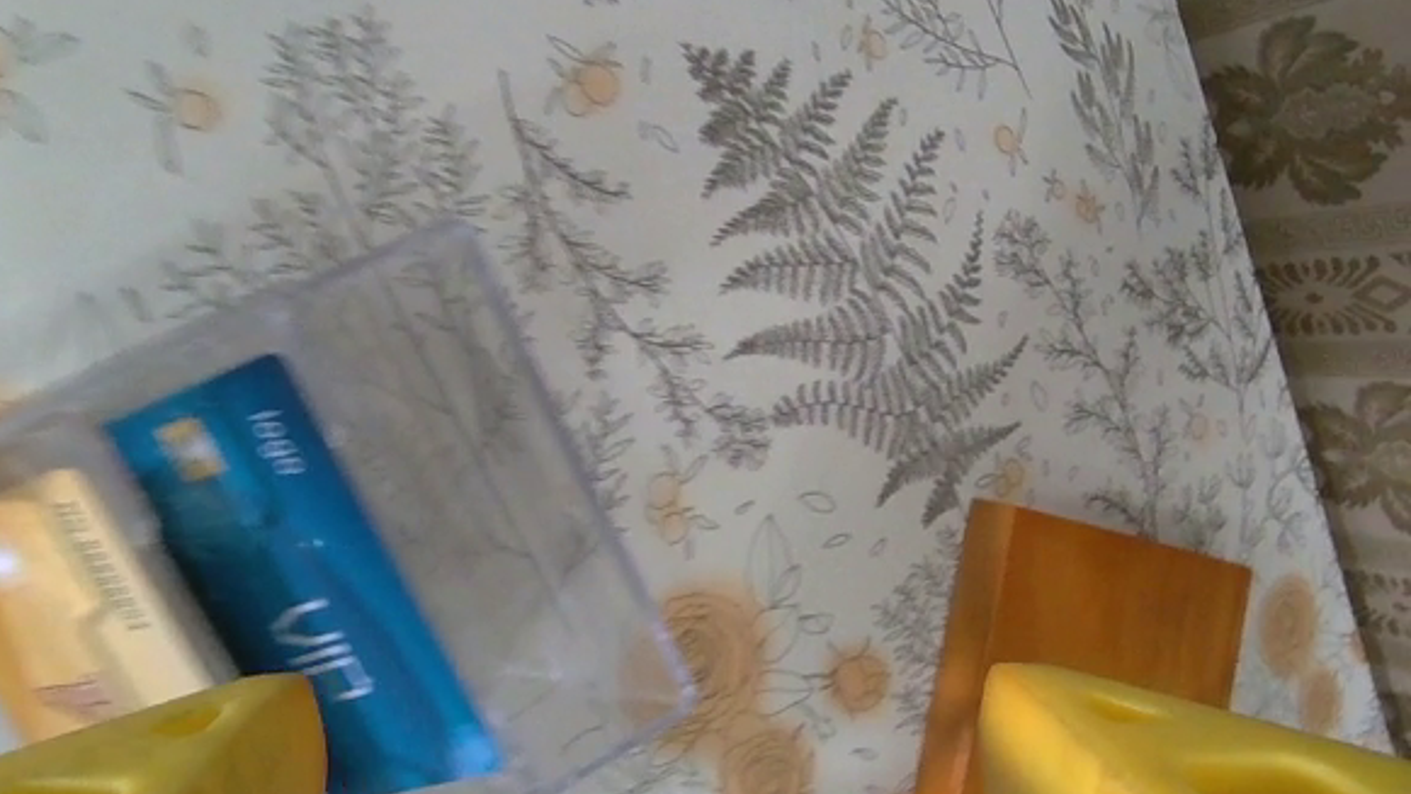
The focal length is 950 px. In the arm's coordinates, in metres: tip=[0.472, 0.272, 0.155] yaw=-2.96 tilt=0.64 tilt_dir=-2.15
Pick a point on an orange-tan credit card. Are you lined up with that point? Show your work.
Orange-tan credit card: at (52, 598)
Spot straight below the gripper: (426, 562)
Error right in the image: about -0.060 m
Error up in the image: about -0.003 m
Image right, in the arm's axes = (cos(yaw), sin(yaw)) = (cos(-2.96), sin(-2.96)) = (-0.984, -0.181)
Image up, in the arm's axes = (-sin(yaw), cos(yaw)) = (0.181, -0.984)
Move = error right * image right + error up * image up = -0.060 * (-0.984, -0.181) + (-0.003) * (0.181, -0.984) = (0.058, 0.014) m
Goal = tip + move = (0.472, 0.272) + (0.058, 0.014) = (0.530, 0.286) m
Length of the move = sqrt(0.058^2 + 0.014^2) = 0.060 m
Lined up (within 0.02 m)? 0.060 >= 0.02, so no
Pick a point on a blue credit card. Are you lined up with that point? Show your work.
Blue credit card: at (307, 574)
Spot straight below the gripper: (426, 562)
Error right in the image: about -0.020 m
Error up in the image: about -0.001 m
Image right, in the arm's axes = (cos(yaw), sin(yaw)) = (cos(-2.96), sin(-2.96)) = (-0.984, -0.181)
Image up, in the arm's axes = (-sin(yaw), cos(yaw)) = (0.181, -0.984)
Move = error right * image right + error up * image up = -0.020 * (-0.984, -0.181) + (-0.001) * (0.181, -0.984) = (0.019, 0.005) m
Goal = tip + move = (0.472, 0.272) + (0.019, 0.005) = (0.491, 0.277) m
Length of the move = sqrt(0.019^2 + 0.005^2) = 0.01965 m
Lined up (within 0.02 m)? 0.01965 < 0.02, so yes
